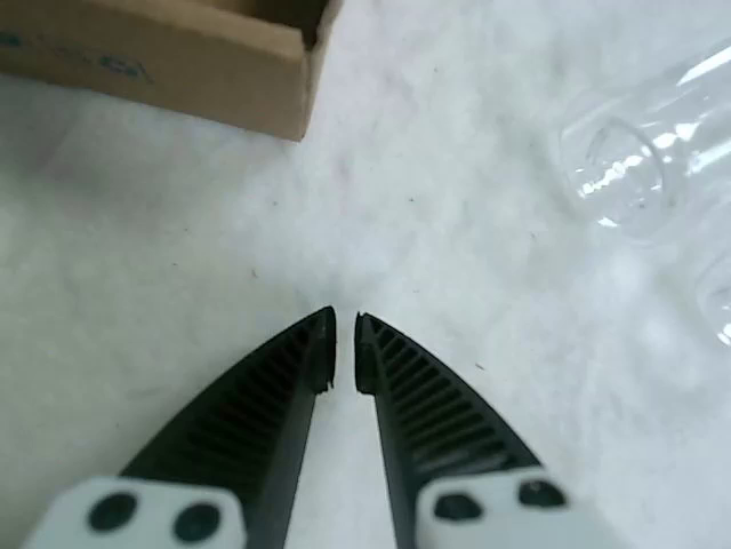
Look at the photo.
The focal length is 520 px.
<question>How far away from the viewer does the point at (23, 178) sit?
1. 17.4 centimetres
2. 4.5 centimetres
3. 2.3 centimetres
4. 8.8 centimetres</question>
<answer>1</answer>
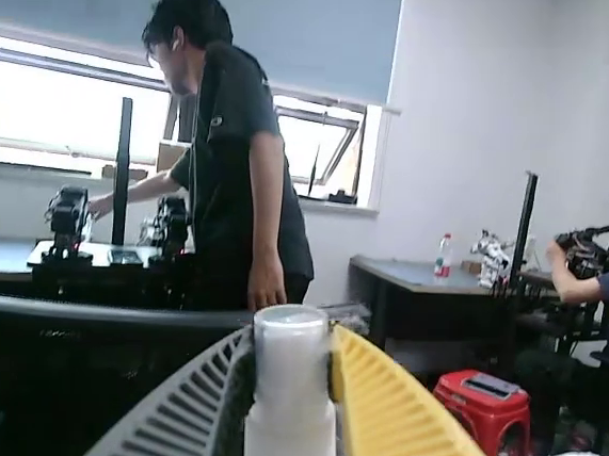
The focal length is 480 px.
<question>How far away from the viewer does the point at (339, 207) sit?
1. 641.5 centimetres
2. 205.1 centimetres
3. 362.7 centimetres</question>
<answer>2</answer>
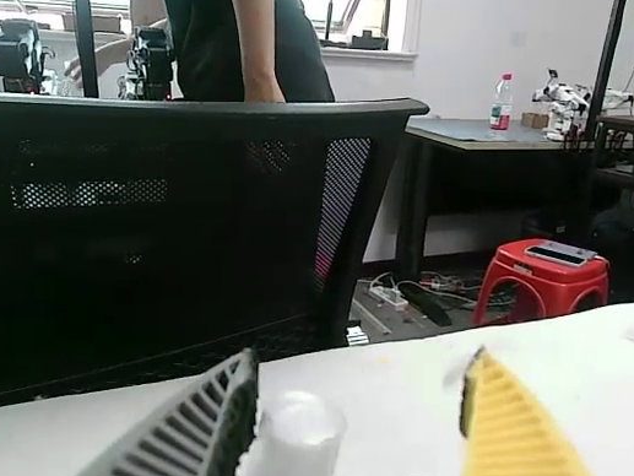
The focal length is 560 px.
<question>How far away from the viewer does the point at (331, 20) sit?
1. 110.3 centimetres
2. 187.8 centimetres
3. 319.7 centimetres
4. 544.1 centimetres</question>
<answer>2</answer>
